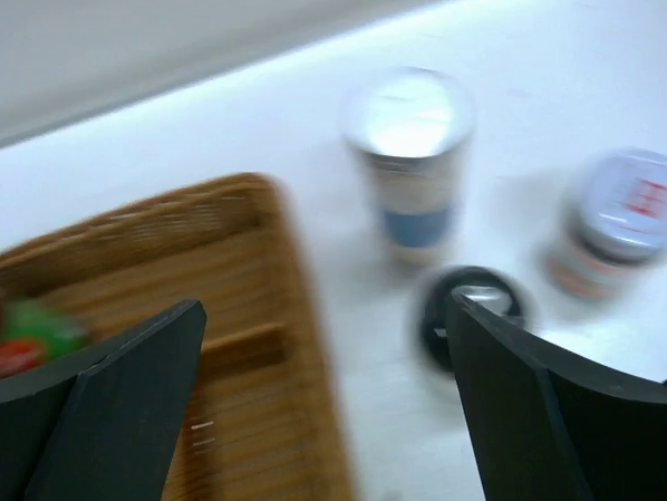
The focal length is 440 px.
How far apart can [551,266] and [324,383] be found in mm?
176

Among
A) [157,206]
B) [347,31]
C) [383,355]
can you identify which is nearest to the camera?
[383,355]

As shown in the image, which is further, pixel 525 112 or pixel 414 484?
pixel 525 112

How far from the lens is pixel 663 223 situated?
0.223 meters

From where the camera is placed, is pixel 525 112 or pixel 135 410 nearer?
pixel 135 410

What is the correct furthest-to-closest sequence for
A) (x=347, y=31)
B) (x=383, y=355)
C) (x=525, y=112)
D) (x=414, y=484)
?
(x=347, y=31) > (x=525, y=112) > (x=383, y=355) > (x=414, y=484)

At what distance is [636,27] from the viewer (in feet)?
1.275

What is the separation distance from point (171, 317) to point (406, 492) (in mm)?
229

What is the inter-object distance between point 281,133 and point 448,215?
21.0cm

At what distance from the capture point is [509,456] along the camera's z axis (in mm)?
94

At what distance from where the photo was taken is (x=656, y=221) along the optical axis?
225 millimetres

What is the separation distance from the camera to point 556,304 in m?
0.308

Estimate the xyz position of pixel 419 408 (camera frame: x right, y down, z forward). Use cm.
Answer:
(5.9, 10.9, 30.0)

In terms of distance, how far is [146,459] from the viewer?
0.106 meters

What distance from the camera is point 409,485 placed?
28.2 cm

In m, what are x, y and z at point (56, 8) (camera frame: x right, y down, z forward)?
(-0.258, -0.226, 0.406)

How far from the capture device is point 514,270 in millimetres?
323

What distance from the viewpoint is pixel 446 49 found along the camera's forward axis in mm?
422

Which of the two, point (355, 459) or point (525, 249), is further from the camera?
point (525, 249)

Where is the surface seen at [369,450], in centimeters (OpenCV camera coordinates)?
(2.5, 13.5, 29.6)

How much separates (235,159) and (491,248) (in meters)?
0.247

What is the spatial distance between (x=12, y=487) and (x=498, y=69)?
1.439ft

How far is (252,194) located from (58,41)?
0.289 meters
